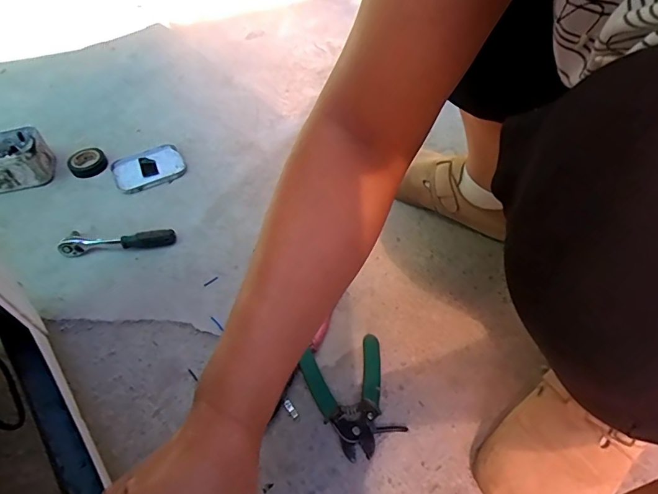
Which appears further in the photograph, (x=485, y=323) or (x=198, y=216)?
(x=198, y=216)

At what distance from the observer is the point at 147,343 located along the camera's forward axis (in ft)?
1.69

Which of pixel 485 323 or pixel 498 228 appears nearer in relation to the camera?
pixel 485 323

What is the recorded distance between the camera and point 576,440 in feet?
1.30

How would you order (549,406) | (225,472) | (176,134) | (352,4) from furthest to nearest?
1. (352,4)
2. (176,134)
3. (549,406)
4. (225,472)

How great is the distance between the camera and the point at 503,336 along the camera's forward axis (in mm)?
514

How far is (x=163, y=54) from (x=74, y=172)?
1.173 ft

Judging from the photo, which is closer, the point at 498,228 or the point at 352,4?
the point at 498,228

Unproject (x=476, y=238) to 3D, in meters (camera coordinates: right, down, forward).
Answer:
(0.210, -0.013, 0.620)

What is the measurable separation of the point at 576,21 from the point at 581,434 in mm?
351

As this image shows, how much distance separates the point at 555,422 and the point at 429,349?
147 mm

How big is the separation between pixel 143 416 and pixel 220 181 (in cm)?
36.0

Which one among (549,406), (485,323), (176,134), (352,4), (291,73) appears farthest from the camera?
(352,4)

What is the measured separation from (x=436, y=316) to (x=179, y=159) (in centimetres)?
47.5

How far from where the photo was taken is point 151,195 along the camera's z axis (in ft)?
2.18

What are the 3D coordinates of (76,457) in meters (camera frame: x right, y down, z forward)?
(-0.220, 0.184, 0.380)

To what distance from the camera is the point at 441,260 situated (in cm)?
58.6

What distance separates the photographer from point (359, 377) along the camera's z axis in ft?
1.61

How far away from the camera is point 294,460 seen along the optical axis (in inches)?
17.13

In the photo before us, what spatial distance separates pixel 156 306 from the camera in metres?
0.55

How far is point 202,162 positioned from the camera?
71.2cm

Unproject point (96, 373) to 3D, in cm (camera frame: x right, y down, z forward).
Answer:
(-26.4, 14.4, 49.4)

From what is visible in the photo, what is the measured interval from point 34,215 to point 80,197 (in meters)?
0.07
